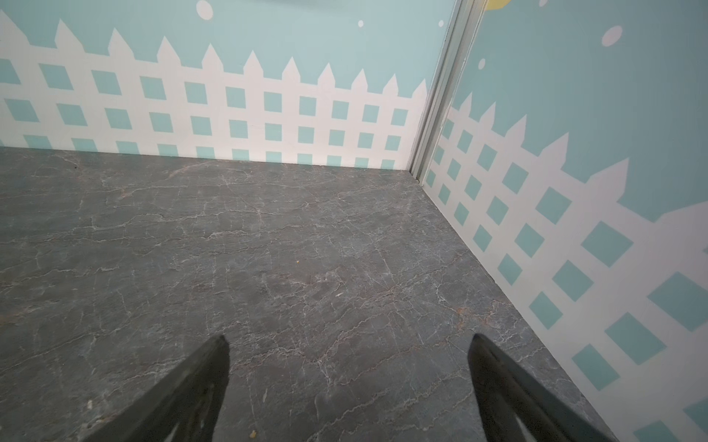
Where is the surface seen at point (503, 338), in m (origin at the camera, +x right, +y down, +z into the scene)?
(0.151, 0.116, 0.241)

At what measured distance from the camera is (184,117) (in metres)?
0.419

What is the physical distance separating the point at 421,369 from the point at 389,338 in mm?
33

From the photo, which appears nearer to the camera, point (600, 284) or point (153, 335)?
point (153, 335)

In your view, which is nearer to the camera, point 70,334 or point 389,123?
point 70,334

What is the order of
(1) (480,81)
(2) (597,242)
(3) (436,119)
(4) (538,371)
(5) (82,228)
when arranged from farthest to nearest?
1. (3) (436,119)
2. (1) (480,81)
3. (5) (82,228)
4. (2) (597,242)
5. (4) (538,371)

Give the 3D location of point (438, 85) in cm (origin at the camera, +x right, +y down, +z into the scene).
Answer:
(16.5, -21.8, 45.6)

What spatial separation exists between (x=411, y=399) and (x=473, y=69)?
44.4cm

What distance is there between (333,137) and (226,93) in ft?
0.642

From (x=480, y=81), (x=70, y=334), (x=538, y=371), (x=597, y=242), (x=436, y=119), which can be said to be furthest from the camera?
(x=436, y=119)

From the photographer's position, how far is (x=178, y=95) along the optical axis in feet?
1.313

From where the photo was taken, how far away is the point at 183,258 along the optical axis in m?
0.255

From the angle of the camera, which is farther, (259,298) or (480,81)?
(480,81)

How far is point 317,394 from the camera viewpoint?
181mm

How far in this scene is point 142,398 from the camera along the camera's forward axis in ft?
0.205

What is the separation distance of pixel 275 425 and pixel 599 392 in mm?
302

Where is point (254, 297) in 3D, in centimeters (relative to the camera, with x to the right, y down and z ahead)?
(-8.8, 7.6, 23.3)

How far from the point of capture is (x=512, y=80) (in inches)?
13.21

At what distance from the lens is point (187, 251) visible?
0.861 feet

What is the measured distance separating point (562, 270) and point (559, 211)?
0.202 ft

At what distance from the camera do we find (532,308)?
12.12 inches

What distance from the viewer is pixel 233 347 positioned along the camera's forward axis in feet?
0.643

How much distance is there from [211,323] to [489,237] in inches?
14.60
